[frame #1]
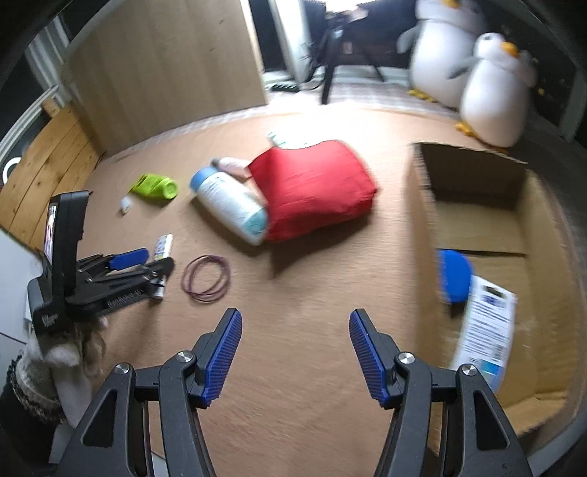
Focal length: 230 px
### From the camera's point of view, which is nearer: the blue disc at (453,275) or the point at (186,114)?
The blue disc at (453,275)

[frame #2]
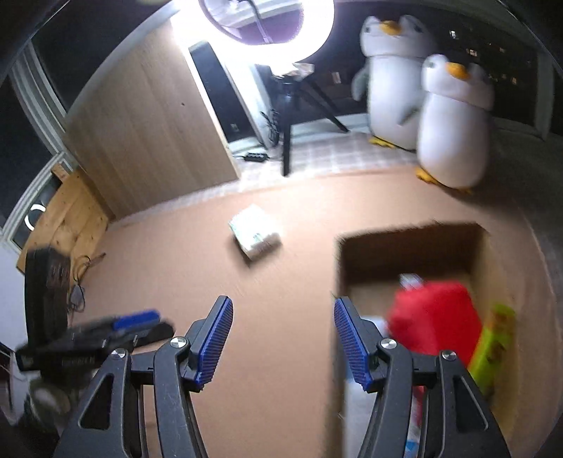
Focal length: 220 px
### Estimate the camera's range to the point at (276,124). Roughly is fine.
About 0.41 m

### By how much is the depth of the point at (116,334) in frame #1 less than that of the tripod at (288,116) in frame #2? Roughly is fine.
0.13 m

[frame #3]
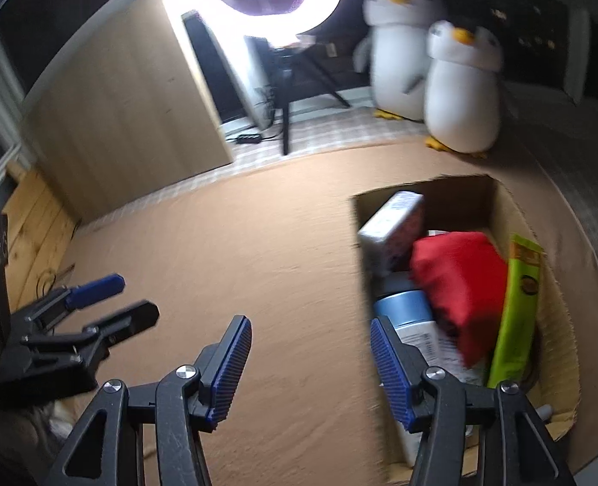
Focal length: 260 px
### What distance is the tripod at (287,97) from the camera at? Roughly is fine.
About 0.41 m

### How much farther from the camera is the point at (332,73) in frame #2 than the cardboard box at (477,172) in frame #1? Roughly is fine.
0.18 m

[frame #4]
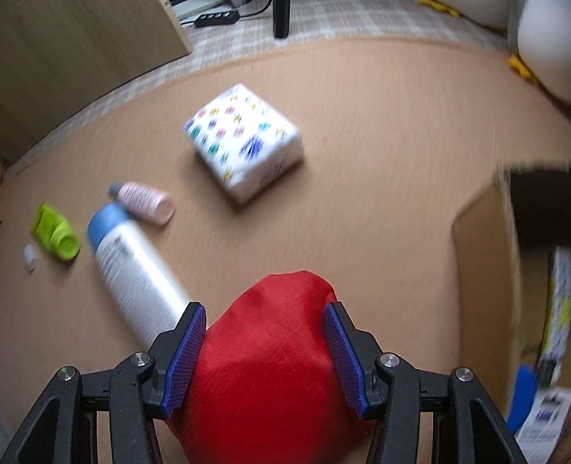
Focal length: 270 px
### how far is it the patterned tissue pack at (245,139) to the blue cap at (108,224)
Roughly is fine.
About 0.12 m

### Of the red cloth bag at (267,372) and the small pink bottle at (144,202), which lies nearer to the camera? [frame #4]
The red cloth bag

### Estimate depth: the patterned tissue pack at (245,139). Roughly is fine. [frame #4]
About 0.15 m

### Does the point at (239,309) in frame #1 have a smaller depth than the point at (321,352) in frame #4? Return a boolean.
False

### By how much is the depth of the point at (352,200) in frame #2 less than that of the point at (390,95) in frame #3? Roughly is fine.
0.08 m

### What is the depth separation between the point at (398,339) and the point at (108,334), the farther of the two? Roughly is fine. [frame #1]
About 0.05 m

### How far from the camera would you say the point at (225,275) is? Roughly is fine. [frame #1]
About 0.22 m

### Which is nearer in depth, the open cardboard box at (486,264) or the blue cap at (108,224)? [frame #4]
The open cardboard box

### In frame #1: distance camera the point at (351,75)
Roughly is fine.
About 0.39 m

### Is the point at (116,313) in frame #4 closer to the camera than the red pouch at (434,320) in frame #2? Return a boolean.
False

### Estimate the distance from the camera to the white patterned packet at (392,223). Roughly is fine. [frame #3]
About 0.22 m

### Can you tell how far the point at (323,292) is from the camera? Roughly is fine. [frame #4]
About 0.12 m

